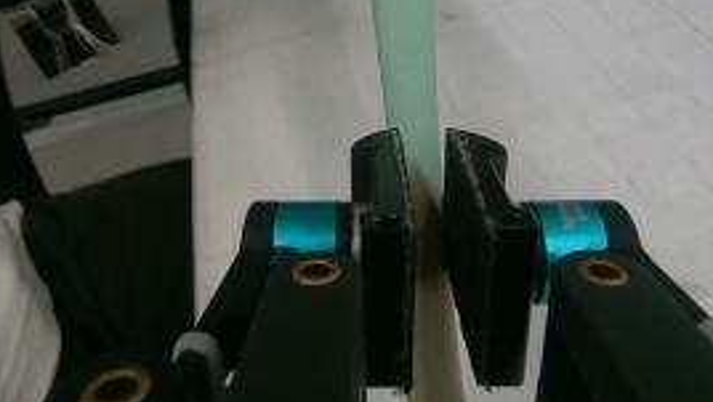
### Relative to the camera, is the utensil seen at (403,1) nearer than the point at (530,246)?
no

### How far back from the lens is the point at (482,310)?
8.0cm

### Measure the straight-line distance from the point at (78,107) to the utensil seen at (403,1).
146.5cm

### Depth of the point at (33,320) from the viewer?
28.7cm

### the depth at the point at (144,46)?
154.6cm

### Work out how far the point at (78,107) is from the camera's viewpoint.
139.4cm

